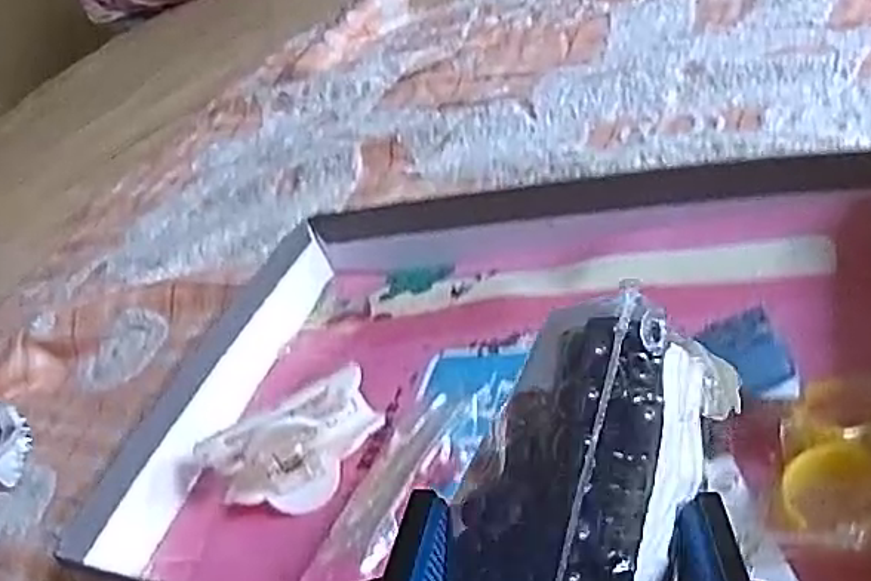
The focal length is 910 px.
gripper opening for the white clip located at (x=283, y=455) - 4 cm.
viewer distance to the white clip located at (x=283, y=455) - 33 cm.
